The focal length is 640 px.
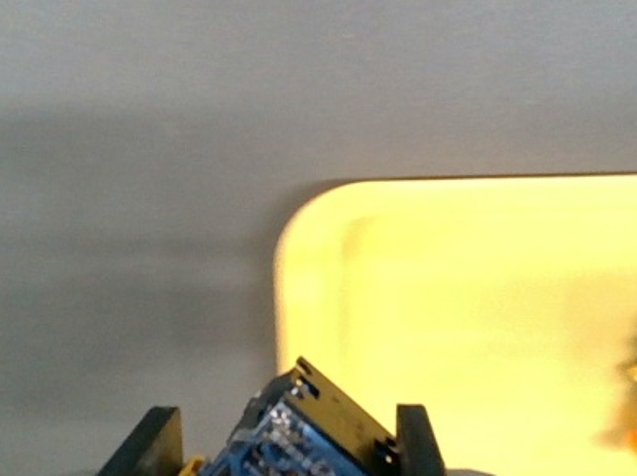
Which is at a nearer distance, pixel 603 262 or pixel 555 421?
pixel 603 262

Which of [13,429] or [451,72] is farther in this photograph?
[13,429]

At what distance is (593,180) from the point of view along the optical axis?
0.836 ft

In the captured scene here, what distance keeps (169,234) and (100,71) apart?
7.7cm

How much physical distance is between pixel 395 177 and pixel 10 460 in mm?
246

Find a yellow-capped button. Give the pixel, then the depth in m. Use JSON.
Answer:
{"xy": [298, 473], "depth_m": 0.132}

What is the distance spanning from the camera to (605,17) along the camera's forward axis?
261 mm

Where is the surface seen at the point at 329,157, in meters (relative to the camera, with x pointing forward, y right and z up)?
(0.278, 0.005, 0.035)

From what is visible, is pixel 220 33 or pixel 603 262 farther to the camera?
pixel 603 262

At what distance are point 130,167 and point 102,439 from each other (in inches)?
5.77

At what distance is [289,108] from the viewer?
27.0 cm

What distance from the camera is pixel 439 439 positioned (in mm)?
331

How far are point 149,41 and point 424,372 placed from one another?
20.0 cm

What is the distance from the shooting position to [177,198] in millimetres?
283

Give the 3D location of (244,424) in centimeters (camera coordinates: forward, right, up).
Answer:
(14.0, -1.6, -4.1)

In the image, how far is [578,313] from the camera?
0.31 m

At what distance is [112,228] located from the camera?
287mm

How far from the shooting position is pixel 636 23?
0.26 metres
